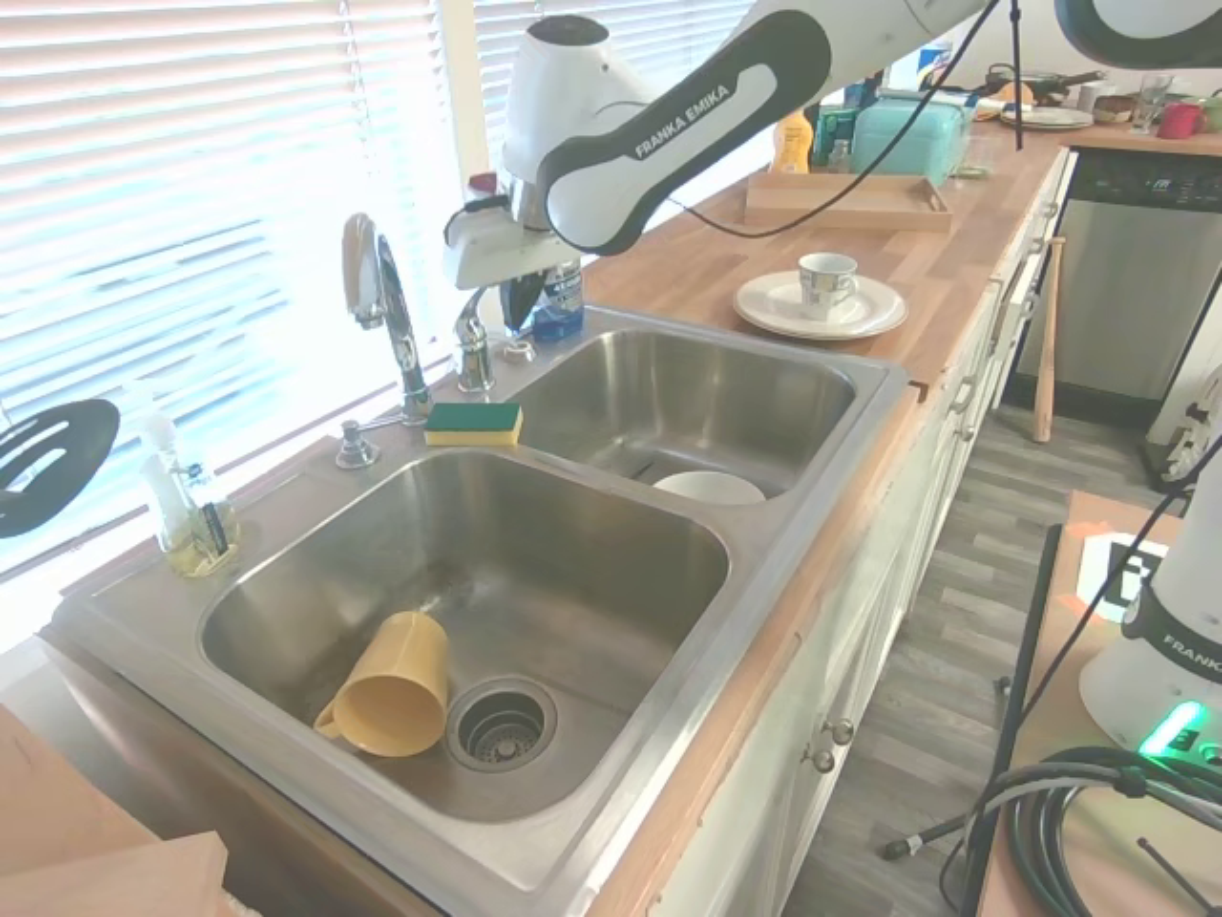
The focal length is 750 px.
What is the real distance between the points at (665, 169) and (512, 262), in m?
0.26
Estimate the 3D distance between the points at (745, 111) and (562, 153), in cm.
14.9
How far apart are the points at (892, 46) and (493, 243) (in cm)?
39.8
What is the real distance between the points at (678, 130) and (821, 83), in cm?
10.3
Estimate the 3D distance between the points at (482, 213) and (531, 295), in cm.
14.1
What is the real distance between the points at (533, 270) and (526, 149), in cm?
15.1
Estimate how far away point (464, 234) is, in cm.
72.8
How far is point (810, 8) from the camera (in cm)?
50.1
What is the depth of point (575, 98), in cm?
65.0
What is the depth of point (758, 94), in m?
0.53
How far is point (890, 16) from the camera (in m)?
0.50
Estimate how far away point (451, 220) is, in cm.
71.9
